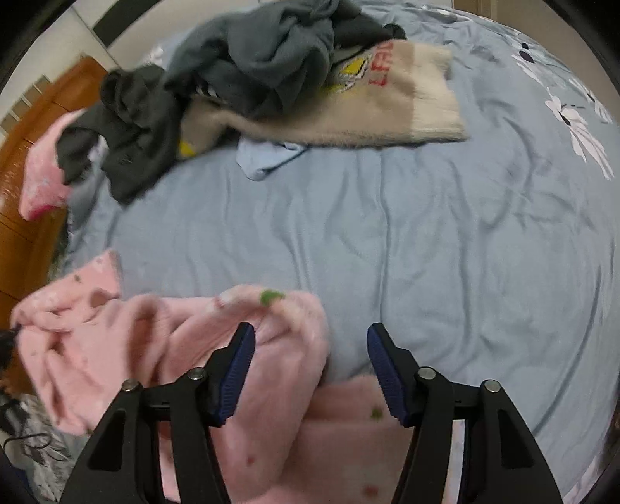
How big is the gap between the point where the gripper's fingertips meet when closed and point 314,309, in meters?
0.03

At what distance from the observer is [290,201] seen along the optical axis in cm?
20.4

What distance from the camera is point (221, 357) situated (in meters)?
0.09

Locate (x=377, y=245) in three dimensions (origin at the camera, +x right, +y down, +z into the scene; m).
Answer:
(0.049, -0.015, 0.166)

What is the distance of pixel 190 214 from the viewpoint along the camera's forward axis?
24.2 cm

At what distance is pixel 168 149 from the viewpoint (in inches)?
10.50

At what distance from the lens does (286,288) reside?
179mm

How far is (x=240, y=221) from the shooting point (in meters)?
0.21

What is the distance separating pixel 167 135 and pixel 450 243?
1.176 feet

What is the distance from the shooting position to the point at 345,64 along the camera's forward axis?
215 mm

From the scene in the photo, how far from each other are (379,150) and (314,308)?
15.2 centimetres

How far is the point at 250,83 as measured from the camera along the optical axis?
7.06 inches

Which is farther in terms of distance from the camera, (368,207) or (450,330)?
(368,207)

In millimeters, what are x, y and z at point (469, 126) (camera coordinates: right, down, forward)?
(157, -137, 163)

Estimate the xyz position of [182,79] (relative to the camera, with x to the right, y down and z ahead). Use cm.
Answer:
(-13.7, -20.2, 17.0)

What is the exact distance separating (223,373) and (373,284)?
0.377 feet

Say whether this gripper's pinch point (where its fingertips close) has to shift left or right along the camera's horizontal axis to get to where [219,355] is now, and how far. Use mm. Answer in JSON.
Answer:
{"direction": "left", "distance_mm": 37}

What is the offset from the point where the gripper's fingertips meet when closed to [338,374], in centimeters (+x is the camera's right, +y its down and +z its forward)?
(1.9, 3.8, 2.2)

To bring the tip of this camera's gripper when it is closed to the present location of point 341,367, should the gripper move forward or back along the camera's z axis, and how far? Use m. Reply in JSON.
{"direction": "forward", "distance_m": 0.023}

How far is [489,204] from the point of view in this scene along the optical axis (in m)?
0.14

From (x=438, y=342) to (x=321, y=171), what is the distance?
172 mm

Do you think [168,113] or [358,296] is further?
[168,113]

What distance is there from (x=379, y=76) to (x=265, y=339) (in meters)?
0.28

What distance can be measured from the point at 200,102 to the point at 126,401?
31.3cm

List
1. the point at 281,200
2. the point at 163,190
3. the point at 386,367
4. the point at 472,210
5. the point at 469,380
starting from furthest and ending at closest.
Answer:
the point at 163,190
the point at 281,200
the point at 472,210
the point at 469,380
the point at 386,367

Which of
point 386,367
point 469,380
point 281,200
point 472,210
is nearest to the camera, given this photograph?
point 386,367

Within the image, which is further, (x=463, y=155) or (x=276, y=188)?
(x=276, y=188)
